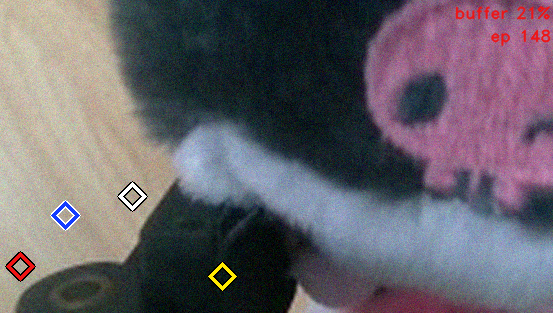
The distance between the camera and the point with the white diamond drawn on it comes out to twenty-two centimetres.
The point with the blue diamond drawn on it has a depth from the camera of twenty-two centimetres.
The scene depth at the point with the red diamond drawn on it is twenty-two centimetres.
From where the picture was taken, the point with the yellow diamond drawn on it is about eight centimetres away.
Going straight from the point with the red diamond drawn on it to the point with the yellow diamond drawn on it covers sixteen centimetres.
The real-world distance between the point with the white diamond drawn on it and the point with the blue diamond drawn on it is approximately two centimetres.
